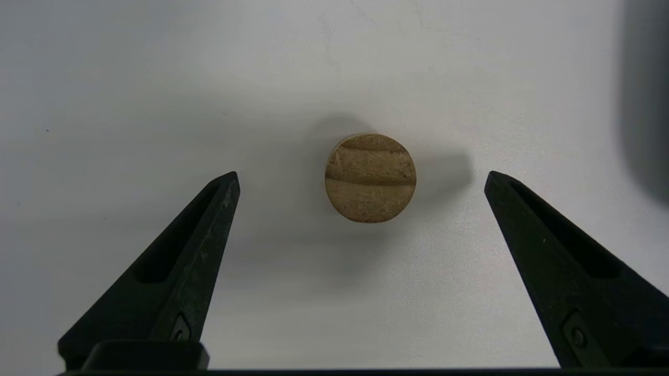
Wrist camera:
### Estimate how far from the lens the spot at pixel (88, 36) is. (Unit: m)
0.132 meters

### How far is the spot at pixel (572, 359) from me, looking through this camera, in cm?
7.8 centimeters

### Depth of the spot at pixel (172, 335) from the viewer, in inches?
2.8 inches

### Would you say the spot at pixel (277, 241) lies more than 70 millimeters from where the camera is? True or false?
true

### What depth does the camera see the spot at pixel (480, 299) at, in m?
0.153 meters

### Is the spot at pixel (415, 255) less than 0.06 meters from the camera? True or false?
false

